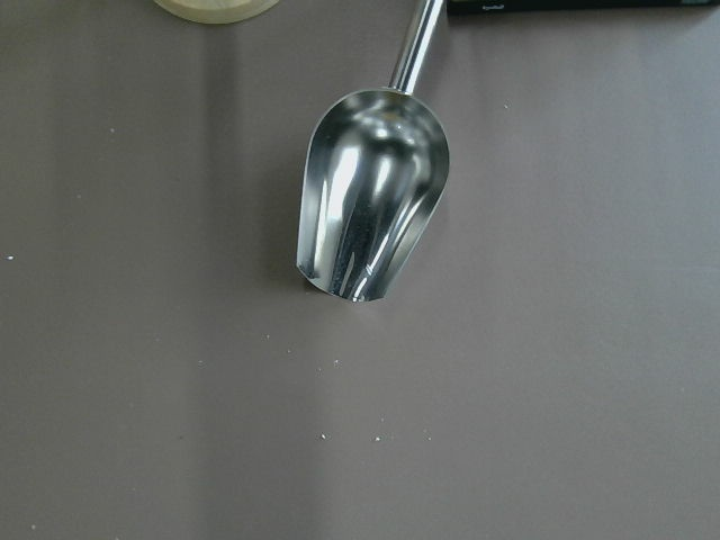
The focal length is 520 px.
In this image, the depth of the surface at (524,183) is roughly 384 millimetres.
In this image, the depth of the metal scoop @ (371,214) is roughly 359 millimetres.
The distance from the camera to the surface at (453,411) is 378 millimetres.
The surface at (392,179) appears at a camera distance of 357 millimetres.
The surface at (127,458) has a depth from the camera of 387 millimetres.
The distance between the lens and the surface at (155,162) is 398 millimetres.
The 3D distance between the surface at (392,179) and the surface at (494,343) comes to 140 millimetres.
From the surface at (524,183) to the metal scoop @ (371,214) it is 119 millimetres.
